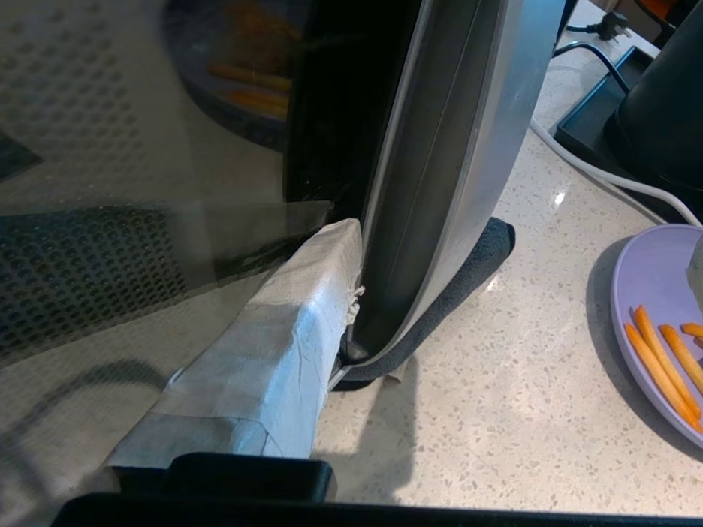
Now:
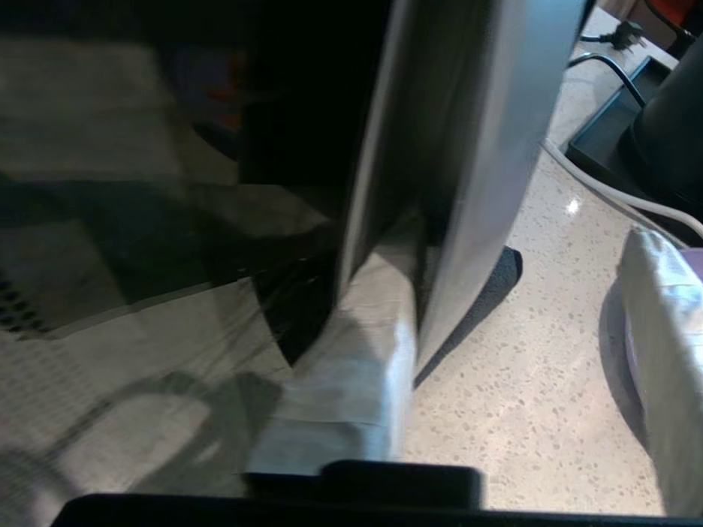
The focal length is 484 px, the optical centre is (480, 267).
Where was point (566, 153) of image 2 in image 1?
[555, 136]
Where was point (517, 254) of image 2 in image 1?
[509, 227]
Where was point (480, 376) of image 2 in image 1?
[476, 338]
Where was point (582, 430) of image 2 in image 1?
[571, 387]
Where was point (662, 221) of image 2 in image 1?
[644, 199]
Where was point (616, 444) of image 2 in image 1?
[602, 399]
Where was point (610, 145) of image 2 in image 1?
[597, 128]
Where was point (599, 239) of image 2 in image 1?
[586, 216]
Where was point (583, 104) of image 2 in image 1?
[571, 91]
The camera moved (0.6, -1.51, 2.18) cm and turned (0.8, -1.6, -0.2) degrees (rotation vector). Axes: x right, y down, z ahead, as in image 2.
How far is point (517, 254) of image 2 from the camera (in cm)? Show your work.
Same point in image 1: (509, 227)
Lens distortion: small
With the camera's turn undone = (509, 227) rotated by (-0.8, 1.6, 0.2) degrees = (523, 234)
Shift in y = 234 − 254 = -20 px
Pixels from centre = 234 − 267 = -33 px
Depth = (focal length × move down − pixels from centre × move ahead) / shift = (484 × (-1.51) − (-33) × 2.18) / (-20) = (-730.84 − (-71.94)) / (-20) = -658.9 / (-20) = 32.9 cm
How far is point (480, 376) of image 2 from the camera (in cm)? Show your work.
Same point in image 1: (476, 338)
Lens distortion: small
With the camera's turn undone = (476, 338) rotated by (-0.8, 1.6, 0.2) degrees = (489, 345)
Shift in y = 345 − 376 = -31 px
Pixels from centre = 345 − 267 = 78 px
Depth = (focal length × move down − pixels from centre × move ahead) / shift = (484 × (-1.51) − 78 × 2.18) / (-31) = (-730.84 − 170.04) / (-31) = -900.88 / (-31) = 29.1 cm
